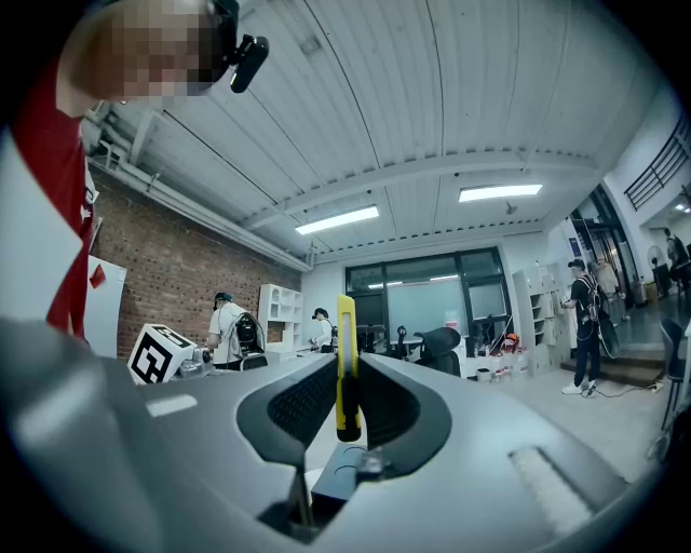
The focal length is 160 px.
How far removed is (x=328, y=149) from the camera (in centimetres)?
141.8

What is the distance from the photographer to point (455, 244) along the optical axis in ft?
9.549

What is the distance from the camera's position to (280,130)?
1.153 metres

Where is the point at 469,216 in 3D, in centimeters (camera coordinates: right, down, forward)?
(212.8, -100.4, 240.0)

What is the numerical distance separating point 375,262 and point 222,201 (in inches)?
126.24

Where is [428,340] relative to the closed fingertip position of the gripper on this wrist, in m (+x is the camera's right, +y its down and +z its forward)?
(0.407, 0.286, 0.629)

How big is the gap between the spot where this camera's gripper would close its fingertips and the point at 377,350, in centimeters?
358.7

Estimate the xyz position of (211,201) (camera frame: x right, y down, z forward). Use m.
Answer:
(-2.056, -1.078, 1.889)

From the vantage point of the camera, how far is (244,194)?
6.248 ft

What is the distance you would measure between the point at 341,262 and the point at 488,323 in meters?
3.392

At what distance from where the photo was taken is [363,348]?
337.9cm

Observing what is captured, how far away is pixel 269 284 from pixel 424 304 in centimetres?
309.5

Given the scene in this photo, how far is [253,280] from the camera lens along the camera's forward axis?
8.929 ft

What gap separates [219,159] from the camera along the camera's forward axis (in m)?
1.299

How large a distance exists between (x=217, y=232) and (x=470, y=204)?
13.117 feet

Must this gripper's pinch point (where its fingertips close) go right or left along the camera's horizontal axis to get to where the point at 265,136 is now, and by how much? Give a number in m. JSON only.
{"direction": "left", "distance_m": 0.796}

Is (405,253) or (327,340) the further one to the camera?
(405,253)

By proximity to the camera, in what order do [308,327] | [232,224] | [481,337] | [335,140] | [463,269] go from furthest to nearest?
[308,327] > [463,269] > [481,337] > [232,224] > [335,140]

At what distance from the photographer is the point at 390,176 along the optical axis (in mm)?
1573

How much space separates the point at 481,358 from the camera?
2233 mm

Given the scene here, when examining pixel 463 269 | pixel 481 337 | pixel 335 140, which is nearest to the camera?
pixel 335 140

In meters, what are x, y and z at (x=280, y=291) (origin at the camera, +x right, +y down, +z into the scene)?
(-1.309, 0.340, 2.971)

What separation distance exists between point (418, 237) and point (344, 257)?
1.655 metres

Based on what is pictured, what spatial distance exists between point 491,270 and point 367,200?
2979 mm

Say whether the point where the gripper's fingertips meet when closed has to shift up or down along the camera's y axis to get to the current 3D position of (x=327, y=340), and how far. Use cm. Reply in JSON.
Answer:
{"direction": "down", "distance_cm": 109.2}

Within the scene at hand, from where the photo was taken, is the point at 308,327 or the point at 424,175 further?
the point at 308,327
